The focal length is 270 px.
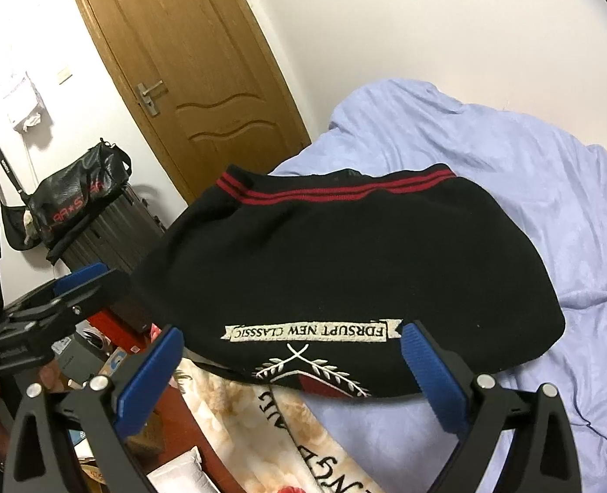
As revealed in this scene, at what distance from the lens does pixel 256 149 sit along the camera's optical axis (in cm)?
155.3

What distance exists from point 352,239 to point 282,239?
4.13 inches

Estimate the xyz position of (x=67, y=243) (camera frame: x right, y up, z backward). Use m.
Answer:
(-0.937, 0.015, -0.766)

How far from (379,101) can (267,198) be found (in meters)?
0.499

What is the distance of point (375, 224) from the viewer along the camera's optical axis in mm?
371

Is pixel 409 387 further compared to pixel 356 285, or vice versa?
pixel 356 285

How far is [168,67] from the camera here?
104.3 cm

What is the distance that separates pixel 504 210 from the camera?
0.346m

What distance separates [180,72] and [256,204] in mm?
1189

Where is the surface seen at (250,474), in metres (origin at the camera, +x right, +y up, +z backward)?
(-0.074, -0.339, -0.287)

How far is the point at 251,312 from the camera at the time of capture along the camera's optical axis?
30.3 cm

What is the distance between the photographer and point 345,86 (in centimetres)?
120.1

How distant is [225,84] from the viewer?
1265mm

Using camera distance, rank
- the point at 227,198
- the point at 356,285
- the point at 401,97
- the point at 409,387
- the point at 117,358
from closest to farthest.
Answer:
1. the point at 409,387
2. the point at 356,285
3. the point at 227,198
4. the point at 401,97
5. the point at 117,358

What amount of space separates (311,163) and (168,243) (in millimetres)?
427

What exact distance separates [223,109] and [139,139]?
496 millimetres

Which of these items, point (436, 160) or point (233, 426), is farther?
point (436, 160)

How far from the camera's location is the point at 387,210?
38.5 centimetres

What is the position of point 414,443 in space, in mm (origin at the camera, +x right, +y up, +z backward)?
(133, -228, -232)

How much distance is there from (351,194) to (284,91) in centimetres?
138.0

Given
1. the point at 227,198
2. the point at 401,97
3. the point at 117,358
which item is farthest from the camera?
the point at 117,358

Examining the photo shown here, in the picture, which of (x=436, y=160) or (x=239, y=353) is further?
(x=436, y=160)

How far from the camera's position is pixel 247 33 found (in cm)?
119.8
